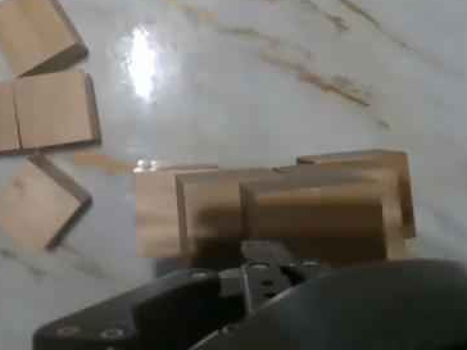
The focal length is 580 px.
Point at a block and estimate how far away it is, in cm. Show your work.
Pixel: (30, 25)
Opposite edges: (2, 53), (66, 15)
Size in the image = √((66 − 2)² + (53 − 15)²) = 74 px
True size ≈ 5.1 cm
Depth = focal length × true size / size in the image = 580 × 5.1 / 74 = 40.0 cm
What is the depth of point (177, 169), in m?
0.396
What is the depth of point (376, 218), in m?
0.268
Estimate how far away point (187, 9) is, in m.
0.443
